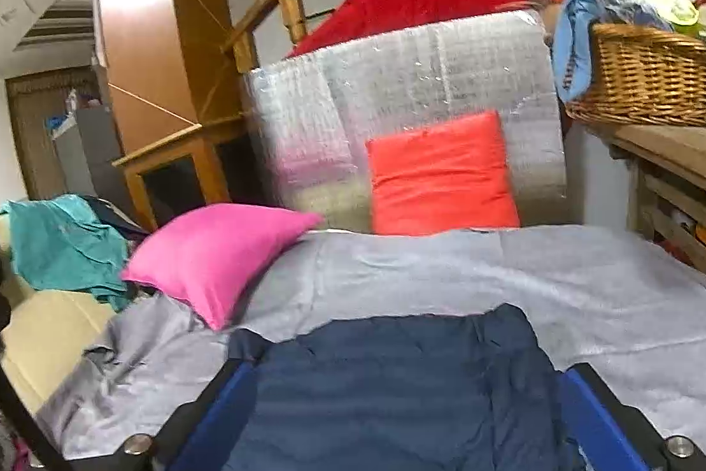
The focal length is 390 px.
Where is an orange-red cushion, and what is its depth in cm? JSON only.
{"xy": [435, 179], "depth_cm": 104.7}
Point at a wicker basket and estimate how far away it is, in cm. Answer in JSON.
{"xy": [651, 76], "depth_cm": 59.5}
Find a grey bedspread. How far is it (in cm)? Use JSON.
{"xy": [601, 297], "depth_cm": 58.6}
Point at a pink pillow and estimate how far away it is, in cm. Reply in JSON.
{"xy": [202, 259], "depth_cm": 73.1}
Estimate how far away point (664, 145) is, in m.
0.54
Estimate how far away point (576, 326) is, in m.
0.54
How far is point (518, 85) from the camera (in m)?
1.02
